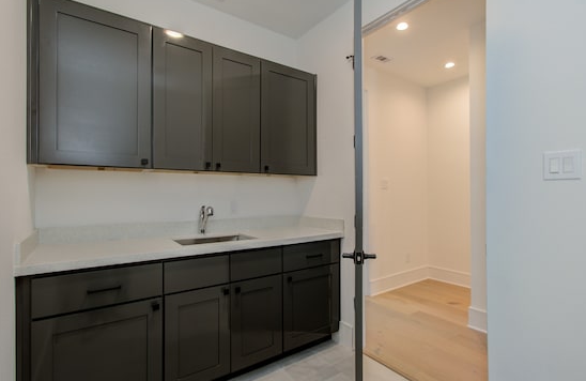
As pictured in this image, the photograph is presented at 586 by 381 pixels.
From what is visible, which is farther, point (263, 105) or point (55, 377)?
point (263, 105)

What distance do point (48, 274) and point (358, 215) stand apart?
55.3 inches

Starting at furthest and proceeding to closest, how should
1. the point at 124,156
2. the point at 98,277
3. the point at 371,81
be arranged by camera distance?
the point at 371,81 > the point at 124,156 > the point at 98,277

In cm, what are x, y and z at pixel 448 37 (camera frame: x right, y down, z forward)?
(149, -146, 278)

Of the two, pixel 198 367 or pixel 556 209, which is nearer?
pixel 556 209

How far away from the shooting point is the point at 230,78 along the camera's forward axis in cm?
221

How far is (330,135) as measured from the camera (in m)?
2.57

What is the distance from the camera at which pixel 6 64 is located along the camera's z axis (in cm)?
124

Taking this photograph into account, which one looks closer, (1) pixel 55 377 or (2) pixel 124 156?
(1) pixel 55 377

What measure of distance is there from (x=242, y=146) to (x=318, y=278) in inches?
47.0

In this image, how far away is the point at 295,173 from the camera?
2.58 metres

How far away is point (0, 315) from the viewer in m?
1.09

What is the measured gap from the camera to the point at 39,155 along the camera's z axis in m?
1.57

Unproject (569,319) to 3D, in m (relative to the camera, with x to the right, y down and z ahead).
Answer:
(1.19, 0.56, 1.23)

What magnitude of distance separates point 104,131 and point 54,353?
1155 millimetres

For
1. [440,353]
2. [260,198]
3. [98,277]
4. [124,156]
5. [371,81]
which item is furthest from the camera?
[371,81]

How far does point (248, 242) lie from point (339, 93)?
4.74ft

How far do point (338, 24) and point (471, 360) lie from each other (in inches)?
111

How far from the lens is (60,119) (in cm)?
162

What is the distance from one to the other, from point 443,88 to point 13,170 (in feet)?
14.4

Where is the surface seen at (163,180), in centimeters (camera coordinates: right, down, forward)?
(-98, -8, 226)

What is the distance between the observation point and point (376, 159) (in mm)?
3578

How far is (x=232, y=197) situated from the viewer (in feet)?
8.51
